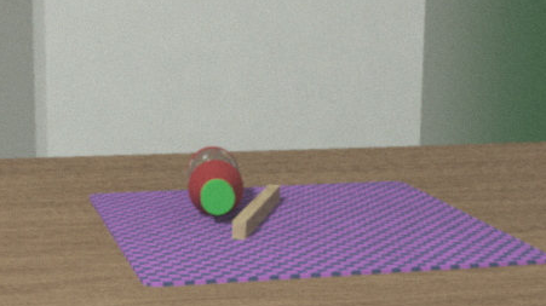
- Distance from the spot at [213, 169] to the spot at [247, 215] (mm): 69
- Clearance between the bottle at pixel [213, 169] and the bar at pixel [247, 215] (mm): 10
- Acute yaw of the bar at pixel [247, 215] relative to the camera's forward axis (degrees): 11
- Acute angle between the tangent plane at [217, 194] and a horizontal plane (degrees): 90
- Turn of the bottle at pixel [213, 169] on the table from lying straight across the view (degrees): 85
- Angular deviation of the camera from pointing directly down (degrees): 80
